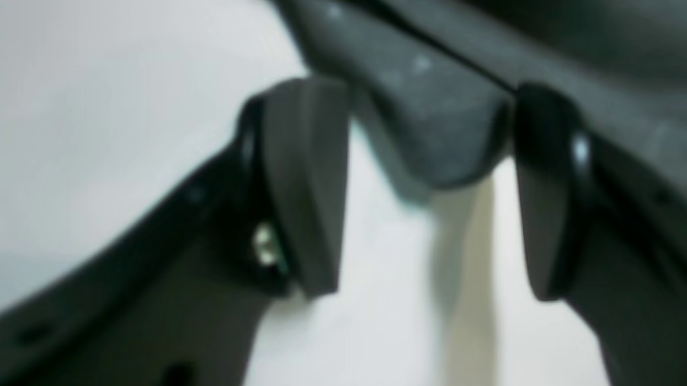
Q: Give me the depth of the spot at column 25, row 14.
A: approximately 0.113 meters
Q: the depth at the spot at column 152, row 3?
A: approximately 0.116 meters
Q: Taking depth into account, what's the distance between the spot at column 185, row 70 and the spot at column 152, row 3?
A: approximately 0.015 meters
